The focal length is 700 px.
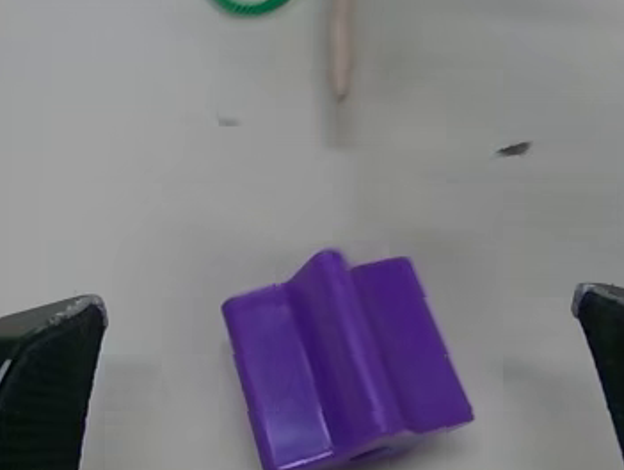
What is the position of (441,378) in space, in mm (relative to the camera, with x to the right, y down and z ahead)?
(21, 23, 114)

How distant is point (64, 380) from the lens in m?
0.083

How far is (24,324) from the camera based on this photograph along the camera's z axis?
0.085m

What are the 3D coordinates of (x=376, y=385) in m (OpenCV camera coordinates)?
(0.010, 0.023, 0.104)

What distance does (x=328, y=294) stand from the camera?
0.113 metres

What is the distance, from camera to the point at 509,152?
0.536ft

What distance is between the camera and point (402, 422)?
0.104 m

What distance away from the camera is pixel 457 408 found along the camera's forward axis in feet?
0.366

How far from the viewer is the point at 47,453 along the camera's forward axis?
0.076 metres

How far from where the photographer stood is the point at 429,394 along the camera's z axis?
11.2cm

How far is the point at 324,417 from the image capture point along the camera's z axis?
109 mm
